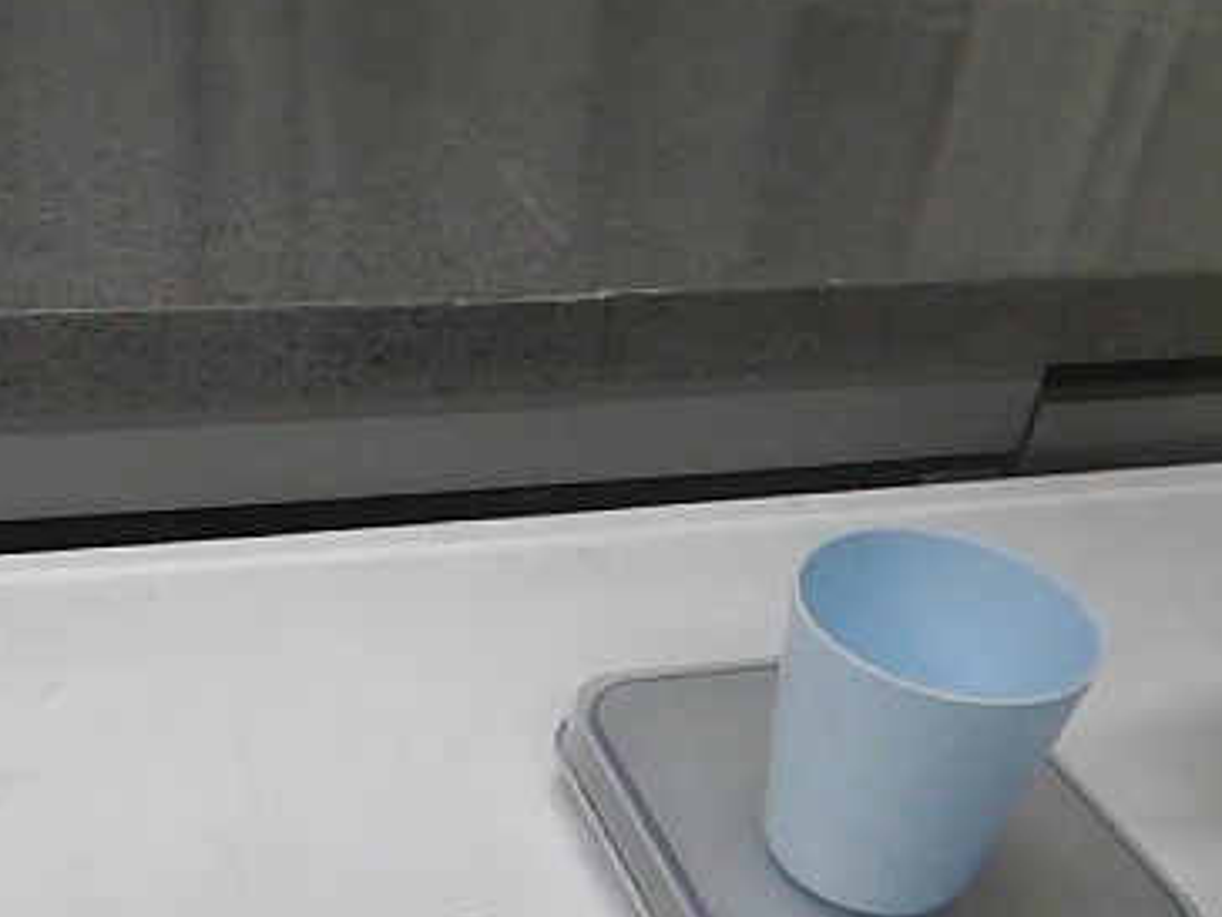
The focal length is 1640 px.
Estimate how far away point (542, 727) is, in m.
0.555
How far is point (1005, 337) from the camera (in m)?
0.672
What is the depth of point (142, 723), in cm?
53.7
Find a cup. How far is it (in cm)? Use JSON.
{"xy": [941, 660], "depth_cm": 44.7}
